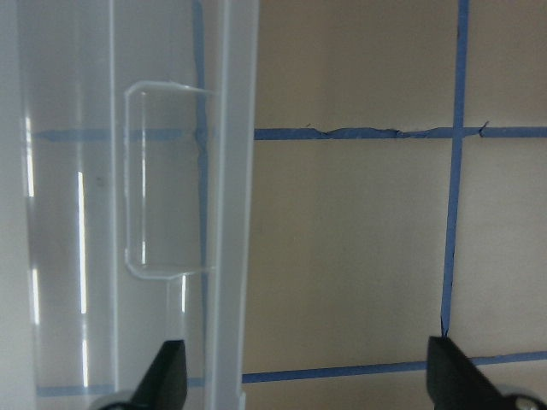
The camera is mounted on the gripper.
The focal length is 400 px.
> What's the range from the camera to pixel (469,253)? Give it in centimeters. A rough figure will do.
Looking through the camera, pixel (469,253) is about 40 centimetres away.
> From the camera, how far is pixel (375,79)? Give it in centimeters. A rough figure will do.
Measured from the camera, pixel (375,79) is 36 centimetres away.
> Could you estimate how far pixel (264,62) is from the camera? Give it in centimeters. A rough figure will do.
The estimated depth of pixel (264,62) from the camera is 35 centimetres.
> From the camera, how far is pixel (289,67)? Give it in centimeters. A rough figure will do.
Looking through the camera, pixel (289,67) is about 35 centimetres away.
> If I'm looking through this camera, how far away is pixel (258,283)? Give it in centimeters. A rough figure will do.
Pixel (258,283) sits 38 centimetres from the camera.
